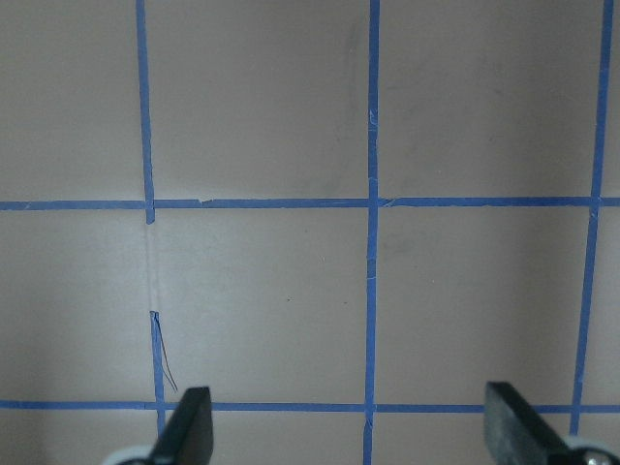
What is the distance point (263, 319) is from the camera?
515mm

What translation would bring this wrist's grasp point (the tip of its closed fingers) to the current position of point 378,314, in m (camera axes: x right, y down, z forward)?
(0.063, 0.035, 0.351)

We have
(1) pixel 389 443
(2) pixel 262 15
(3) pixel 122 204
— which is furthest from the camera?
(1) pixel 389 443

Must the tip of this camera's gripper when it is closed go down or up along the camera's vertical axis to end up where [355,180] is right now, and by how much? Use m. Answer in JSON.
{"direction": "up", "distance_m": 0.114}

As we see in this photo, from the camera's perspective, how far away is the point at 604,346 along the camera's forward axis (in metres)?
0.509

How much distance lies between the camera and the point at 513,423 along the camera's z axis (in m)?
0.124

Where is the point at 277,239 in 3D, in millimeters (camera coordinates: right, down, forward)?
(-38, 8, 502)

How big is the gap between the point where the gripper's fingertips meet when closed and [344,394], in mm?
390

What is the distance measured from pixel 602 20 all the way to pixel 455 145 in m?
0.192

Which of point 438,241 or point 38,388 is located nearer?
point 438,241

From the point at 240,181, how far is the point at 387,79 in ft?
0.625

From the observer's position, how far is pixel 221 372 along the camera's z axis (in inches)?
20.71

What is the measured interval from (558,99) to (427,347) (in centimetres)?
30.2

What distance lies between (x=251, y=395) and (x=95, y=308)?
0.679 feet

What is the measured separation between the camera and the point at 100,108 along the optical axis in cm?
48.7

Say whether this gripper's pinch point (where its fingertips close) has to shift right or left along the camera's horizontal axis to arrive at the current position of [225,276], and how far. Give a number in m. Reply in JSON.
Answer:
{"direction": "left", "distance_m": 0.110}

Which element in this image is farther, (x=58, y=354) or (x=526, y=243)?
(x=58, y=354)

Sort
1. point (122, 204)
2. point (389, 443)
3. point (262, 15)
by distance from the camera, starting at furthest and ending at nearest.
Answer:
point (389, 443) > point (122, 204) > point (262, 15)

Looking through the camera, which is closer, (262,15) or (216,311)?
(262,15)

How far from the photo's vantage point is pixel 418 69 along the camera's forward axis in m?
0.471

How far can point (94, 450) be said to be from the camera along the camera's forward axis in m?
0.545

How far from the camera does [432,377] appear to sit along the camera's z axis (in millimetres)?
520

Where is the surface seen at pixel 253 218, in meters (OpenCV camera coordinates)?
(-0.065, -0.016, 0.499)

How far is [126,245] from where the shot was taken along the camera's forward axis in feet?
1.665

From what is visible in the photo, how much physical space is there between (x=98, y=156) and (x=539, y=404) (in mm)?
573

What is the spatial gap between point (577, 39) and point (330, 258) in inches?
13.51

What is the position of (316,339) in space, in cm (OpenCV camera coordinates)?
(0.5, 12.3, 51.7)
